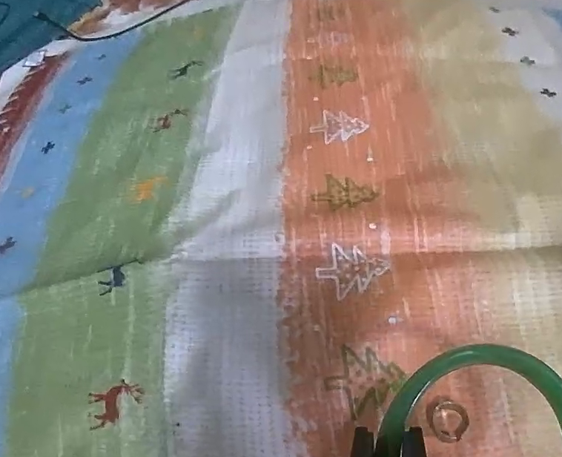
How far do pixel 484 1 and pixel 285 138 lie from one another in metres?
0.355

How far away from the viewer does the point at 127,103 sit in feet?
1.368

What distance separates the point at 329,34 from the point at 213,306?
12.38 inches

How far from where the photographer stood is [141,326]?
9.92 inches

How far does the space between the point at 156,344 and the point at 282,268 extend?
8.4cm

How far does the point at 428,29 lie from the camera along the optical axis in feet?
1.420

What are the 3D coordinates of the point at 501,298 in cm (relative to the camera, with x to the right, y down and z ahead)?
(12.2, 3.6, 23.1)

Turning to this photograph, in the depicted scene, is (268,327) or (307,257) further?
(307,257)

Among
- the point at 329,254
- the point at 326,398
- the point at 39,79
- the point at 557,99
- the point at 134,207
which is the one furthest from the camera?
the point at 39,79

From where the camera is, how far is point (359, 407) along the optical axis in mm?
204

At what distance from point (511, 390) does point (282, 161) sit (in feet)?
0.701

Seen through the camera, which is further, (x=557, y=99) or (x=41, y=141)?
(x=41, y=141)

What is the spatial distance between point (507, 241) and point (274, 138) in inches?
7.20

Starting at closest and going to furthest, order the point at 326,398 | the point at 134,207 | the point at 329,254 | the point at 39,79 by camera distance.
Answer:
the point at 326,398
the point at 329,254
the point at 134,207
the point at 39,79

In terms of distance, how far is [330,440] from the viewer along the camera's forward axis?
0.642ft

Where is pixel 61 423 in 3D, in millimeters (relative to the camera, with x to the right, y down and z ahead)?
(-132, 100, 224)

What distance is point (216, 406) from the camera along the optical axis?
8.44 inches

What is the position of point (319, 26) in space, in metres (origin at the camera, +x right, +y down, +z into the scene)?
(0.030, -0.217, 0.453)

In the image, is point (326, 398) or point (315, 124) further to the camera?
point (315, 124)

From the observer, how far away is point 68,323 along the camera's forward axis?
0.266 meters

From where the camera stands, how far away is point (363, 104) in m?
0.356

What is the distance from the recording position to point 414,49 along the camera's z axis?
16.00 inches

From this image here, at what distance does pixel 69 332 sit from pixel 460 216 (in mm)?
256
